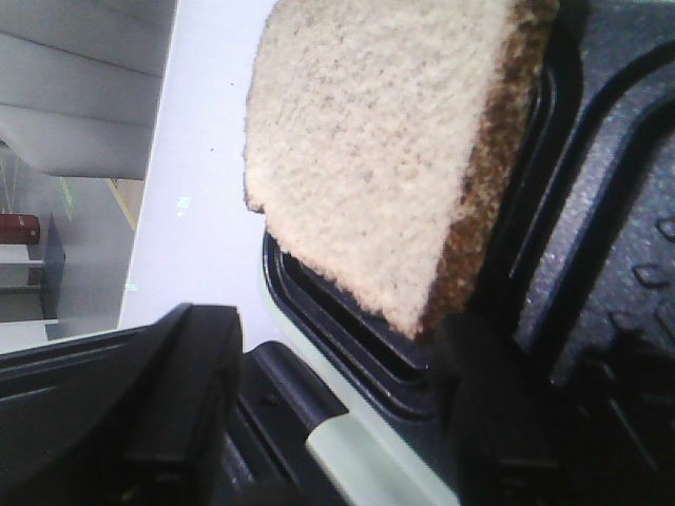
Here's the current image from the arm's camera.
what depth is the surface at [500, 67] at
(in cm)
13.1
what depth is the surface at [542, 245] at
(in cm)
13.7
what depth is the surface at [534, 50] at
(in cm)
13.0
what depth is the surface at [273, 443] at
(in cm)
18.6
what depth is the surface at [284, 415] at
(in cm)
19.7
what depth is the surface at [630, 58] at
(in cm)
11.8
